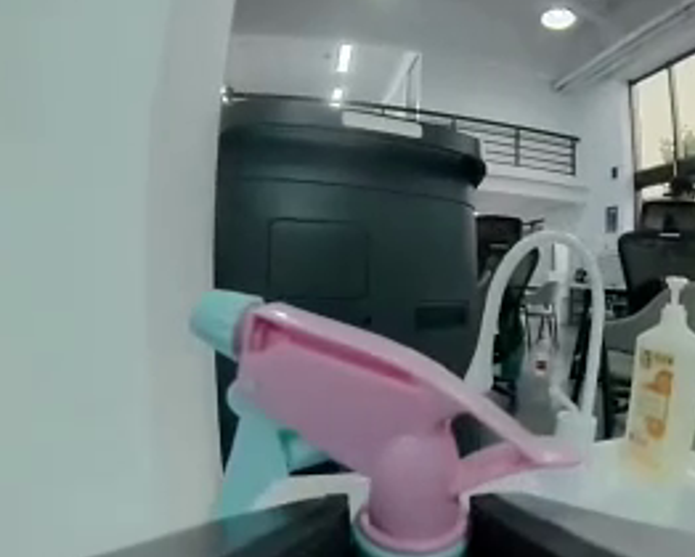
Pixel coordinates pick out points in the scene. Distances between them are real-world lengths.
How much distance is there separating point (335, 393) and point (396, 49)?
265.82 inches

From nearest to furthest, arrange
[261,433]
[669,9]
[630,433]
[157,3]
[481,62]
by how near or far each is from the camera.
1. [261,433]
2. [157,3]
3. [630,433]
4. [669,9]
5. [481,62]

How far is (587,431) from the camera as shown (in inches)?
17.55

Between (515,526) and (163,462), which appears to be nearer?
(515,526)

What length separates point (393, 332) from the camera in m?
0.652

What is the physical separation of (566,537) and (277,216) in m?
0.576

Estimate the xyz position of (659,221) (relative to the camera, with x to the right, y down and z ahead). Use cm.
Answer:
(153.5, -31.5, 162.7)

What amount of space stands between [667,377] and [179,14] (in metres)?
0.722

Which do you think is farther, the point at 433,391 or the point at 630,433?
the point at 630,433

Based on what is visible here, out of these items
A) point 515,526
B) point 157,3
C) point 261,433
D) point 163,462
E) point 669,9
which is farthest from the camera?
point 669,9

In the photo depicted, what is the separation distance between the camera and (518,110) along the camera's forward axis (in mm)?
6055

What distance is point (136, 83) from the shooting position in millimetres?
278

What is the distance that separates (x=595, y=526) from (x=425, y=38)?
22.433 ft

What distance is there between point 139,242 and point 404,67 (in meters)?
6.588

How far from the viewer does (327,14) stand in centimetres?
541.6

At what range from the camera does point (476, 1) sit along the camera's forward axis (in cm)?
522.3

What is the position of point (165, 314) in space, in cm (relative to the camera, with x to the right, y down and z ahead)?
(-16.5, 3.1, 35.5)

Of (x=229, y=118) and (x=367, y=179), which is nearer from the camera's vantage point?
(x=229, y=118)

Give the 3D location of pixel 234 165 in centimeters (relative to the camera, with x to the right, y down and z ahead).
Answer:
(-17.0, -16.8, 59.2)

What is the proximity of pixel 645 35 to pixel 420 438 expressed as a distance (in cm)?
713.3

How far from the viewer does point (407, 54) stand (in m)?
5.793

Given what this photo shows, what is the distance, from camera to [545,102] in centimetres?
607.0

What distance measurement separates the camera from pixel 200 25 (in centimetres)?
38.3
